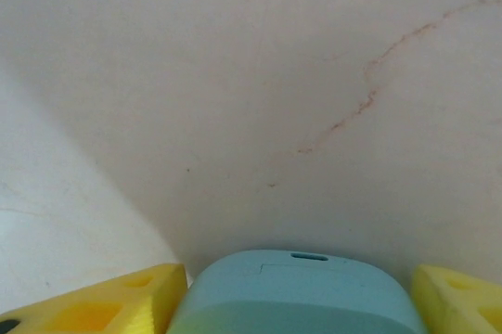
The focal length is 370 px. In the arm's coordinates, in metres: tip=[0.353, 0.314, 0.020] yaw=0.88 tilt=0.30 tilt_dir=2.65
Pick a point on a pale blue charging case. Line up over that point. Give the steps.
Pale blue charging case: at (297, 320)
Spot straight below the gripper: (300, 283)
Error right in the picture ~ 0.001 m
Error up in the picture ~ 0.006 m (measured in the arm's xy plane; from this camera angle, the point appears below the landing spot)
Picture right, in the arm's axes = (cos(yaw), sin(yaw)) = (cos(0.88), sin(0.88)) = (0.637, 0.771)
Picture up, in the arm's axes = (-sin(yaw), cos(yaw)) = (-0.771, 0.637)
Move = error right * picture right + error up * picture up = 0.001 * (0.637, 0.771) + 0.006 * (-0.771, 0.637) = (-0.004, 0.005) m
Target = tip + move = (0.353, 0.314) + (-0.004, 0.005) = (0.349, 0.319) m
Distance to move = sqrt((-0.004)**2 + 0.005**2) = 0.006 m
Lined up before the move (within 0.02 m)? 0.006 < 0.02, so yes
